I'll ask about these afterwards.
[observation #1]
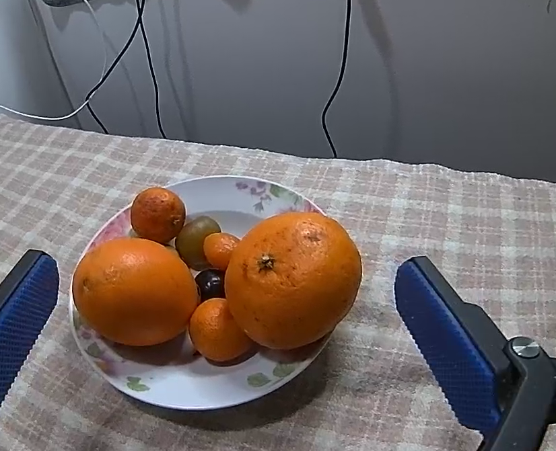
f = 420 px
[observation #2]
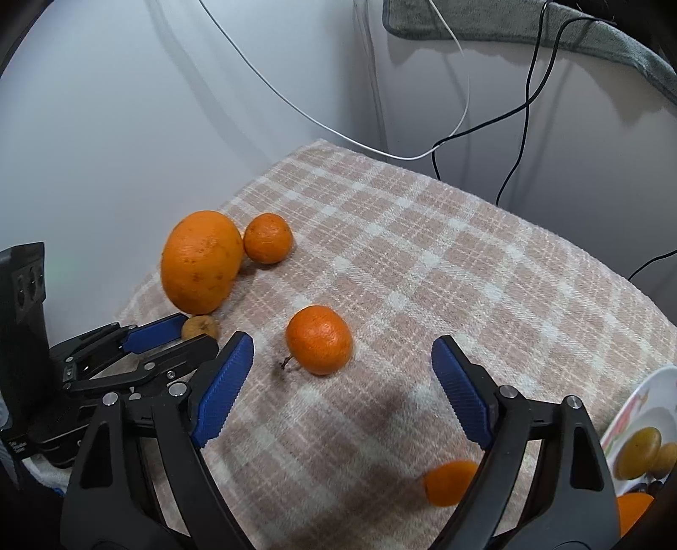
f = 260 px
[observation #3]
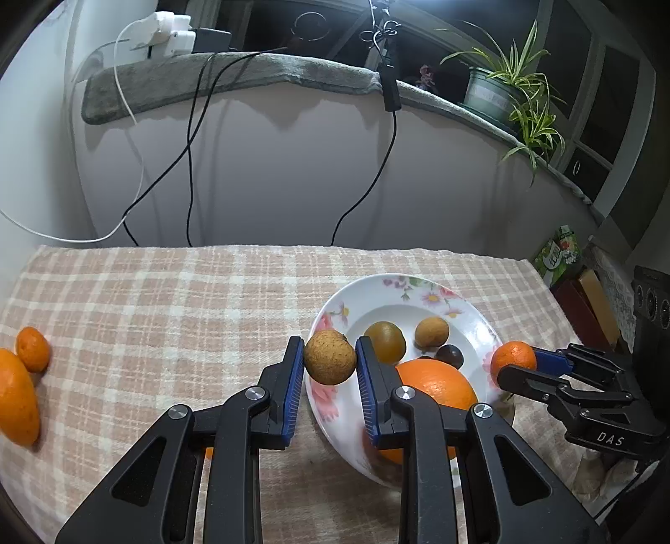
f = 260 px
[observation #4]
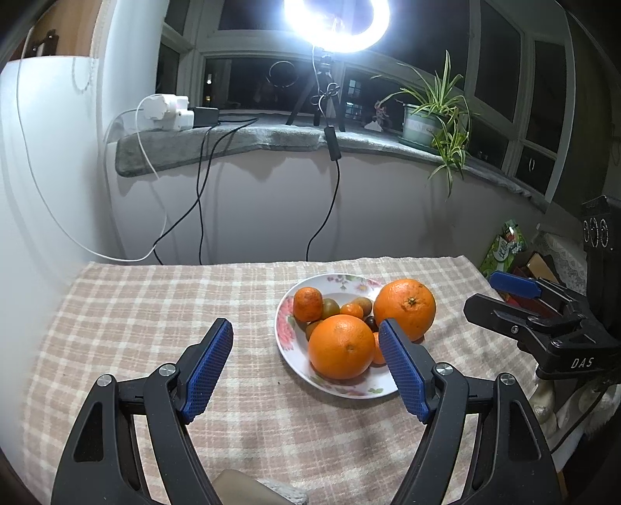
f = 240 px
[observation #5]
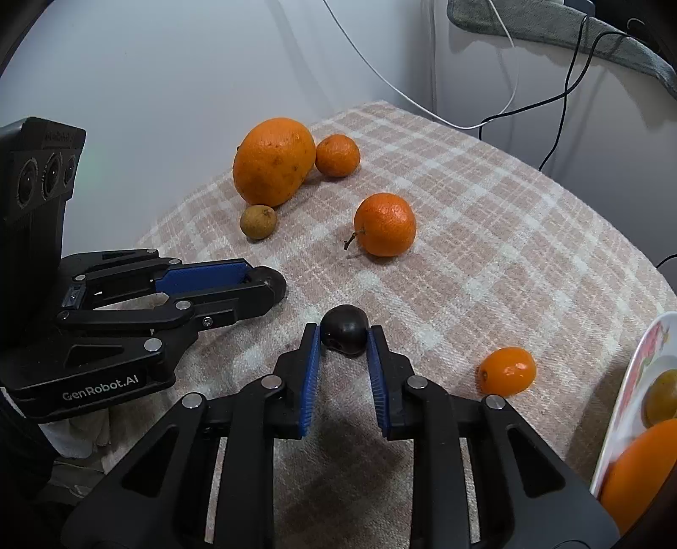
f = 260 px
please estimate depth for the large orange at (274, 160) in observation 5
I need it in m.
0.161 m.

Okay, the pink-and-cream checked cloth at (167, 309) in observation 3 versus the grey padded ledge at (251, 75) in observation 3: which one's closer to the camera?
The pink-and-cream checked cloth.

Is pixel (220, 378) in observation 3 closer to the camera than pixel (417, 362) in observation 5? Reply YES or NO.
NO.

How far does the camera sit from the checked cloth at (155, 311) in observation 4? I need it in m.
0.271 m.

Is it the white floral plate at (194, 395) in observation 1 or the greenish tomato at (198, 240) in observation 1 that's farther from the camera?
The greenish tomato.

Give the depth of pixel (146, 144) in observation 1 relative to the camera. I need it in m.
0.412 m.

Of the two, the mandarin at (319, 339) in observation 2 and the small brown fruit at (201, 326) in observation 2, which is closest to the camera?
The mandarin.

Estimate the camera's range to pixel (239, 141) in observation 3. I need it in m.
0.311 m.

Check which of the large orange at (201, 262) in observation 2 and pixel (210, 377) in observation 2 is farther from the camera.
The large orange at (201, 262) in observation 2.

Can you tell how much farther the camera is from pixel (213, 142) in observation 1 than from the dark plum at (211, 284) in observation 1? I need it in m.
0.350 m.

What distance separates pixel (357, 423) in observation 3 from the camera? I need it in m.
0.143 m.

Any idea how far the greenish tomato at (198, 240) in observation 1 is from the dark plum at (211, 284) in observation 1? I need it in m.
0.035 m.

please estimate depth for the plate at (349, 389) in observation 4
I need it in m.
0.202 m.

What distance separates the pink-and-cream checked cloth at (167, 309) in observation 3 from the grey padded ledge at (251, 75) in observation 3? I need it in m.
0.288 m.

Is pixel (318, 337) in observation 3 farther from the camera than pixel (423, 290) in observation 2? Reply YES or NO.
NO.

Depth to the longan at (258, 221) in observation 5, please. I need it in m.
0.174 m.

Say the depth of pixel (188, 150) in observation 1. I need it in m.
0.401 m.

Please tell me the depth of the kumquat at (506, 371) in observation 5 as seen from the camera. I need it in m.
0.088 m.

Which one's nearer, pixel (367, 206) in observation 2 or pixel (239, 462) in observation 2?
Pixel (239, 462) in observation 2.

